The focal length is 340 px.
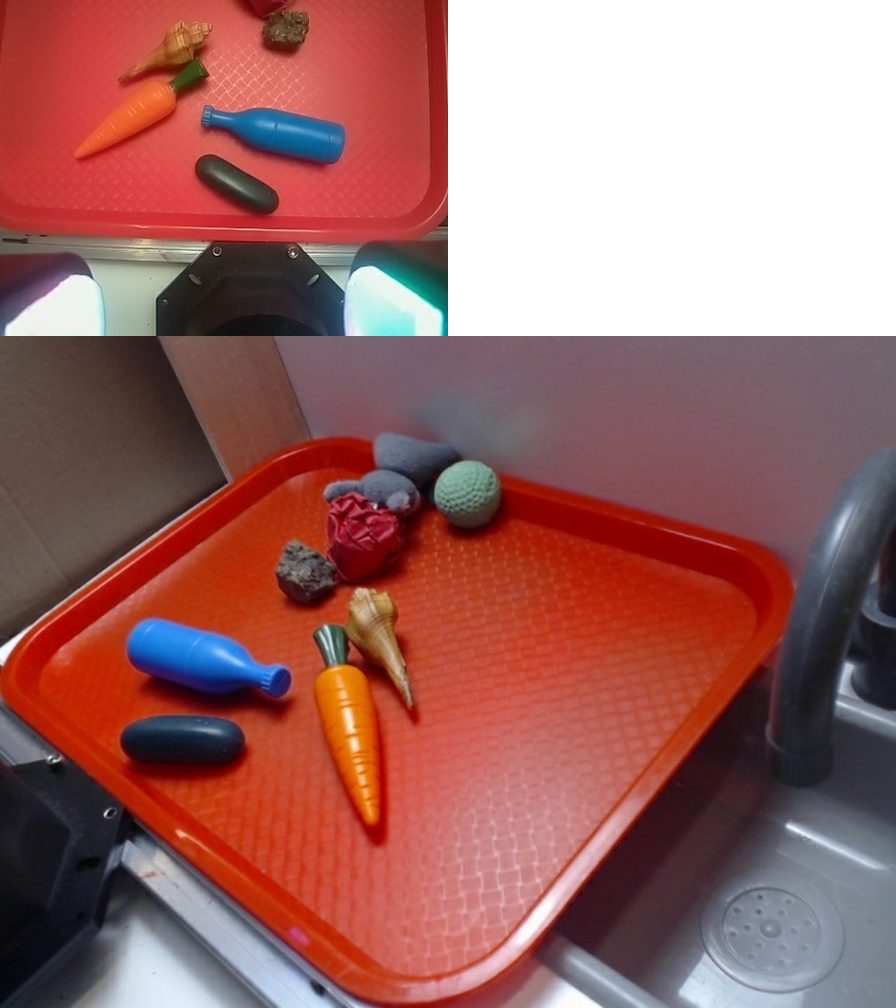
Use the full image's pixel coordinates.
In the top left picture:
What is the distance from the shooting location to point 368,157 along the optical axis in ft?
0.913

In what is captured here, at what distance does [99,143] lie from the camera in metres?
0.262

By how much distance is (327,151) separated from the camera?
0.841 ft

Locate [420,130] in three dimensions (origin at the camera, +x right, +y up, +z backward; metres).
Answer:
(0.165, 0.031, -0.279)

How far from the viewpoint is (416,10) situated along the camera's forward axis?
282mm

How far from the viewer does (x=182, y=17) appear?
278 millimetres

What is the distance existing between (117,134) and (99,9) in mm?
115

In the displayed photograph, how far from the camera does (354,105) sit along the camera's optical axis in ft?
0.915

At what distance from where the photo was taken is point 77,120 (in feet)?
0.906

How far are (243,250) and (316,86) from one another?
14.6 cm

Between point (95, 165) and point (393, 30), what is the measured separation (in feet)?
0.920

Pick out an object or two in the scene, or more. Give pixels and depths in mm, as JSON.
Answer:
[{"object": "pickle", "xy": [236, 184], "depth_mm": 257}, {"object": "blue bottle toy", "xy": [276, 133], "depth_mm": 253}]

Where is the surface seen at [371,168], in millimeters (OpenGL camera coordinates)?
(122, -1, -278)

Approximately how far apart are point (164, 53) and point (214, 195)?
11.9 centimetres

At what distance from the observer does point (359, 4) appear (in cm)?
28.1
